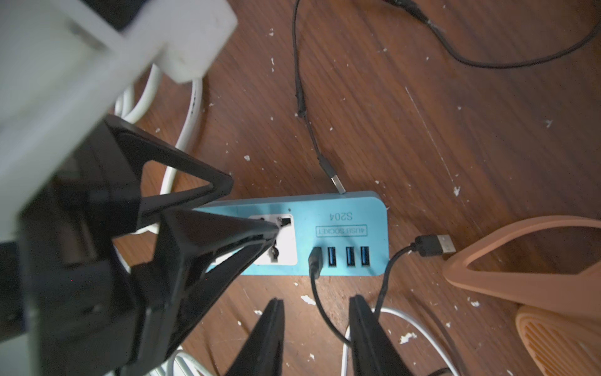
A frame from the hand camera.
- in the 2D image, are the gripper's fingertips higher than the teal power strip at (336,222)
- No.
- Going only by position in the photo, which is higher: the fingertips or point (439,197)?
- Point (439,197).
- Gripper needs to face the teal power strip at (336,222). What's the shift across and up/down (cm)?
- Right: 1.9 cm, up: 1.0 cm.
